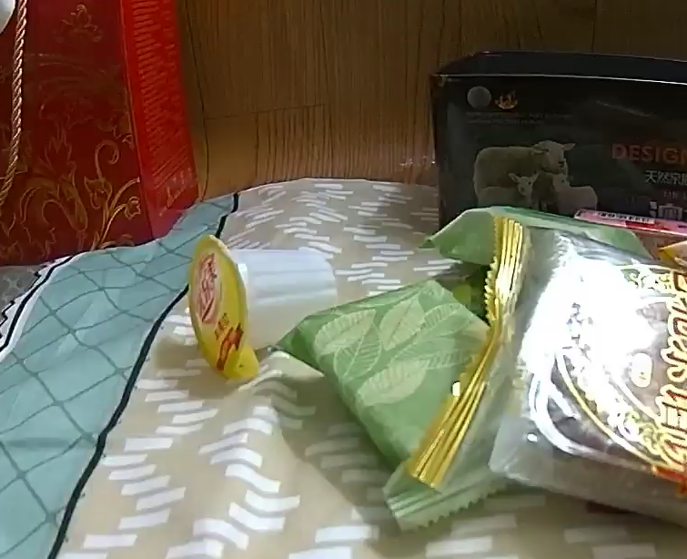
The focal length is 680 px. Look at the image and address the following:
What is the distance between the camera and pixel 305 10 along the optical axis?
406 mm

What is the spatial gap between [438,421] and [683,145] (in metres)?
0.189

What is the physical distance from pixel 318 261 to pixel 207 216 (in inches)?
6.25

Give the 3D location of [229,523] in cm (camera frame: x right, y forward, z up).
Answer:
(-2.9, 15.4, -5.7)

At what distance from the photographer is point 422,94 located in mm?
423

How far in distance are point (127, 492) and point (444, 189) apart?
0.183 meters

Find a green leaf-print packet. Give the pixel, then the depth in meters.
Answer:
[393,360], 0.185 meters

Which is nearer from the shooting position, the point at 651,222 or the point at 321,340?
the point at 321,340

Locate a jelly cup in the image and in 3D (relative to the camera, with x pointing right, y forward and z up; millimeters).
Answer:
[267, 290], at (-24, 216, -3)

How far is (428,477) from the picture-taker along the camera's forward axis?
14.0cm

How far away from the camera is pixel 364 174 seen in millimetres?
441

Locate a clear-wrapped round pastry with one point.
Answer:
(667, 386)

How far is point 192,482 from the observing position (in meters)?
0.173

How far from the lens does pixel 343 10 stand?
0.404m

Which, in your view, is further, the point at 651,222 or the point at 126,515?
the point at 651,222

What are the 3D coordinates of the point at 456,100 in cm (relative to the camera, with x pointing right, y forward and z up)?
(4.4, 27.3, 7.6)

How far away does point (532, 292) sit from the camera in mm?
163

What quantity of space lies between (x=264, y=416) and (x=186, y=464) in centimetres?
2.6

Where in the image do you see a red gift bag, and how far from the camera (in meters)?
(10, 96), 0.326 meters

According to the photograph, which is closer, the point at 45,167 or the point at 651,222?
the point at 651,222

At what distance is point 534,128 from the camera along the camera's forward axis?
0.270 metres

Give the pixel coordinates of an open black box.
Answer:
[641, 149]
